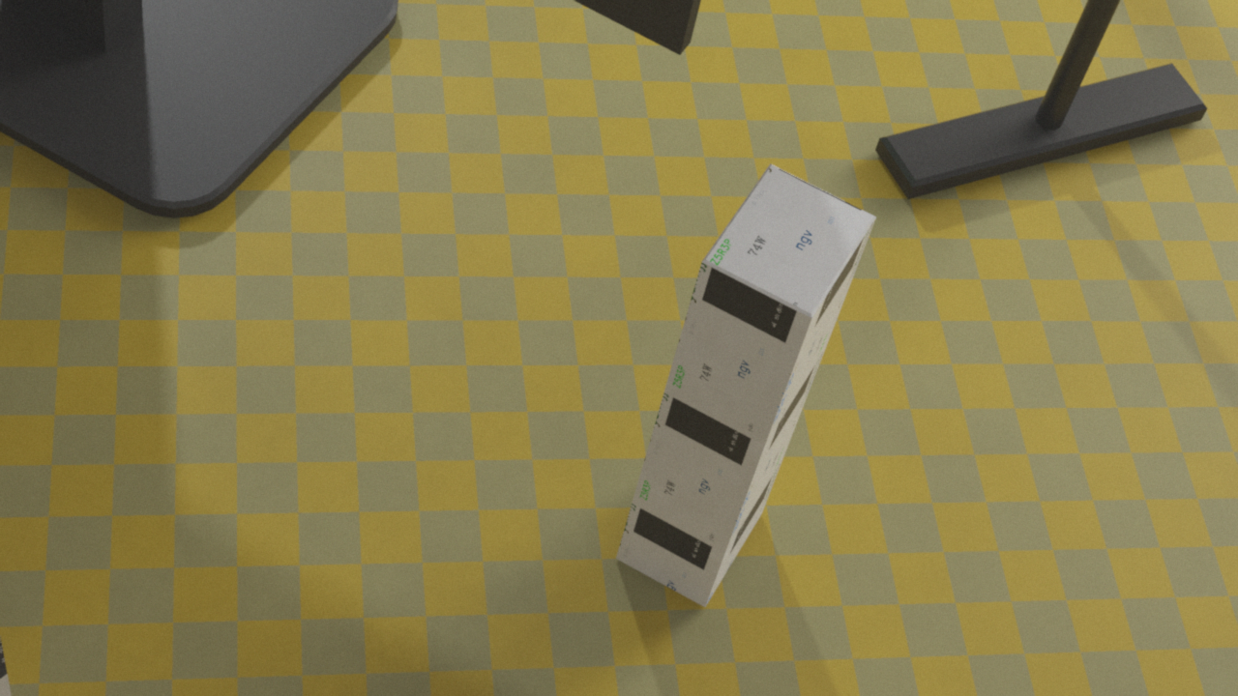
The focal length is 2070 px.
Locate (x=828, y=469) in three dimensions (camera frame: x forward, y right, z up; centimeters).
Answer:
(81.1, 8.2, -4.8)

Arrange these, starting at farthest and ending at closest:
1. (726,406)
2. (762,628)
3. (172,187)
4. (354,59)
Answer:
(354,59)
(172,187)
(762,628)
(726,406)

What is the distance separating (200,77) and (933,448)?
1.119 feet

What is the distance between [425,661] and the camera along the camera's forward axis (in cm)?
73.5

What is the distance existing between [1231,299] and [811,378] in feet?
0.889

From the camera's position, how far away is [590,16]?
941mm

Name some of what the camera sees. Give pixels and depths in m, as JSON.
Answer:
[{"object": "box", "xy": [741, 379], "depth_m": 0.661}]

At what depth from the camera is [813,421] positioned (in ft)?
2.703

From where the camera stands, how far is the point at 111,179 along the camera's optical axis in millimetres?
832

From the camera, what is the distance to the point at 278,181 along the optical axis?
0.856m

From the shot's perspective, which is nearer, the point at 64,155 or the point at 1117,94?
the point at 64,155

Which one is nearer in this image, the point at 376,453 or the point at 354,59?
the point at 376,453

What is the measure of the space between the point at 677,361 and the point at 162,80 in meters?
0.309

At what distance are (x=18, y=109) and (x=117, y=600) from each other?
0.751ft

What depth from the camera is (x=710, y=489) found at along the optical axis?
2.334 ft

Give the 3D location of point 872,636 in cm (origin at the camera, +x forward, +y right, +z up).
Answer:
(76.9, 9.4, -10.7)

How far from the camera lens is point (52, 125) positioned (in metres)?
0.843

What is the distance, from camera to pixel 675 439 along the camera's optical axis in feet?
2.300
